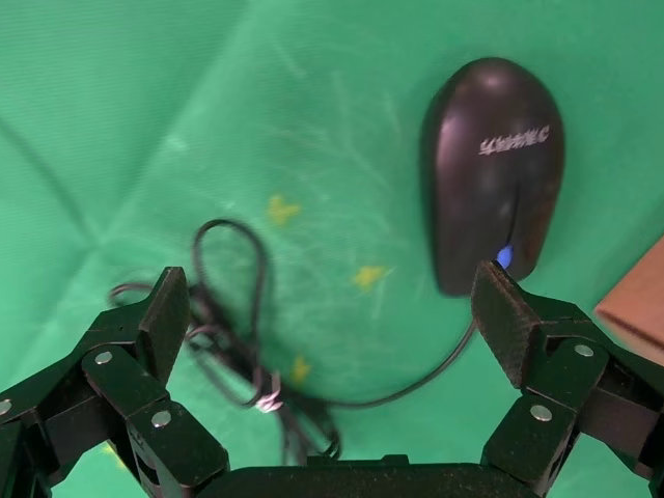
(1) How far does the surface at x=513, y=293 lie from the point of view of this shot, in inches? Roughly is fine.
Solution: Approximately 5 inches.
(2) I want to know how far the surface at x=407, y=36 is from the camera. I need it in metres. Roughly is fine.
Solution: Around 0.19 metres.
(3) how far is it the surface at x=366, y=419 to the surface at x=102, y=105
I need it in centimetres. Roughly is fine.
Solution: It comes to 20 centimetres.
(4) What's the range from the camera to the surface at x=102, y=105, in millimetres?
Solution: Estimated at 167 millimetres.
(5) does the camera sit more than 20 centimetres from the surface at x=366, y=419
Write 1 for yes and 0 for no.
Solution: 1
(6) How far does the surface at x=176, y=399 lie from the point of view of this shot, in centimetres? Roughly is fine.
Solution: Depth: 21 centimetres.
